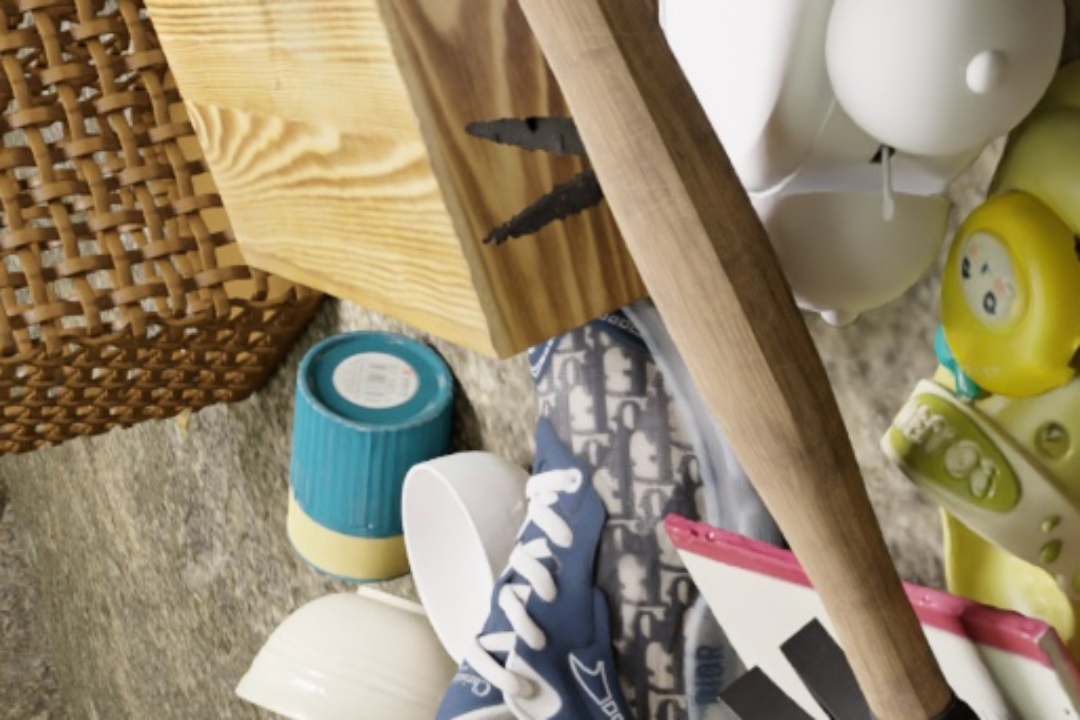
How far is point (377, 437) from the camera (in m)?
0.965
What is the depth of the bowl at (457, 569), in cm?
91.3
